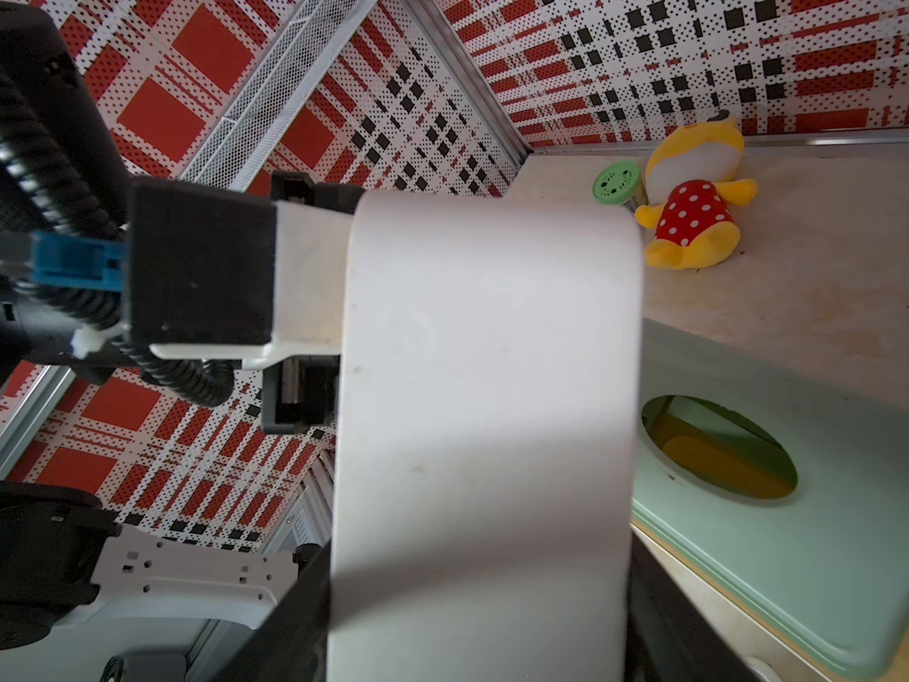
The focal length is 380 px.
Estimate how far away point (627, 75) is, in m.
0.57
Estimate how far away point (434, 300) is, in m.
0.07
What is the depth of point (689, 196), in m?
0.45
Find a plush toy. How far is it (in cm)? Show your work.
Location: (690, 183)
Endpoints: (674, 131), (714, 264)
Size in pixels = sqrt((714 - 674)**2 + (264 - 131)**2) = 139 px
Physical size ~ 17.0 cm
Depth = focal length * physical size / size in pixels = 380 * 17.0 / 139 = 46.5 cm
